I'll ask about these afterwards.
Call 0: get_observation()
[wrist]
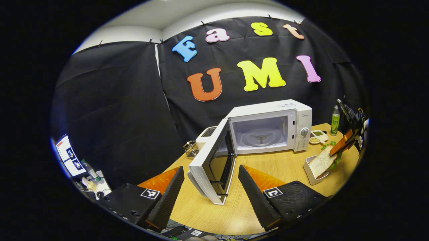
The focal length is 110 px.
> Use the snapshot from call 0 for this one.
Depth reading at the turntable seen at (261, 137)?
Roughly 23 inches.
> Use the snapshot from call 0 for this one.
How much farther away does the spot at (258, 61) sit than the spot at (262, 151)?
Roughly 8 inches.
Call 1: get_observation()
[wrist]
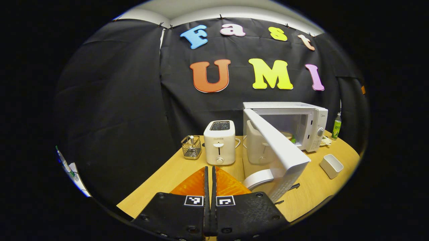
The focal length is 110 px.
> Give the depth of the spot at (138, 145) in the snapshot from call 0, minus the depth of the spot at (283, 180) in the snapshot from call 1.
25 inches.
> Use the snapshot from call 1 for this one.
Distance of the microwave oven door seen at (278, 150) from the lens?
Roughly 4 inches.
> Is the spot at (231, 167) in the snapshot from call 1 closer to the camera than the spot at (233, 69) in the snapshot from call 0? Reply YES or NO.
YES.
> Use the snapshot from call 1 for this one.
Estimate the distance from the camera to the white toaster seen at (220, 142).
Roughly 15 inches.
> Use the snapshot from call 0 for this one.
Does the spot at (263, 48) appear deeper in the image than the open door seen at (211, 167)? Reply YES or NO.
YES.
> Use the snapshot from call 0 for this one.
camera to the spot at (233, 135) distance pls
Roughly 20 inches.
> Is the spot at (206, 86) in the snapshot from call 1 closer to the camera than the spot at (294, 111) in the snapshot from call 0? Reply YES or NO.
NO.
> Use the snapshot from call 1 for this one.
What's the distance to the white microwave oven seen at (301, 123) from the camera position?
Roughly 16 inches.
